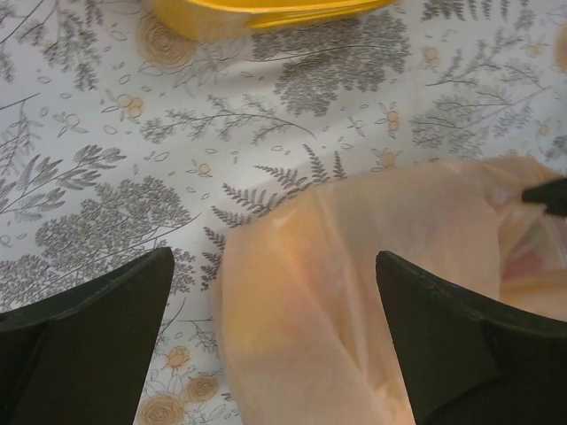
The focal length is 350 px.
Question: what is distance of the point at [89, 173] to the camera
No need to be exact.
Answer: Around 246 mm.

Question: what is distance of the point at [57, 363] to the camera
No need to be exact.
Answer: Around 72 mm.

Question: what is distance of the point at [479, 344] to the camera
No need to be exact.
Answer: Around 74 mm.

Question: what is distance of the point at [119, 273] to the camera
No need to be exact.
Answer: Around 111 mm.

